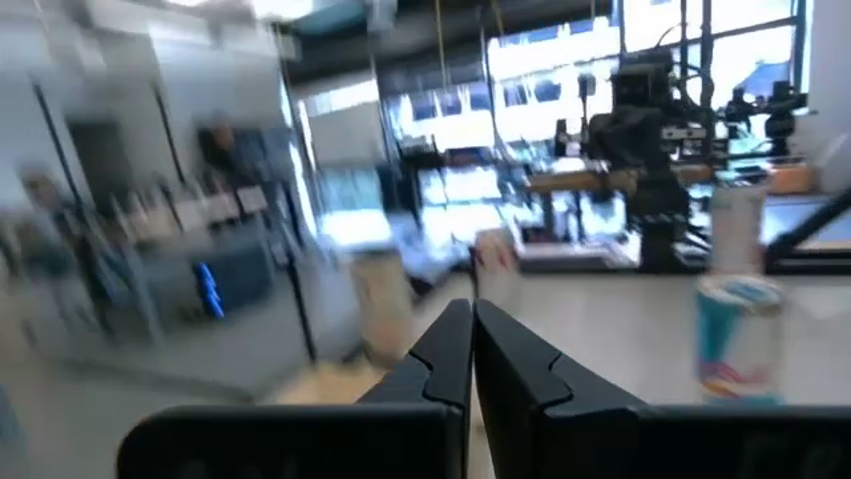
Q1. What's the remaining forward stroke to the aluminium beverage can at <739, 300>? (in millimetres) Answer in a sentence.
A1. Only counting the approach direction, the aluminium beverage can at <739, 300> is forward of the fingertip plane by 159 mm.

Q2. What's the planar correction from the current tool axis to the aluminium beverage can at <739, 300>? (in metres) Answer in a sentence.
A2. Move the gripper 0.196 m to the right and 0.077 m down.

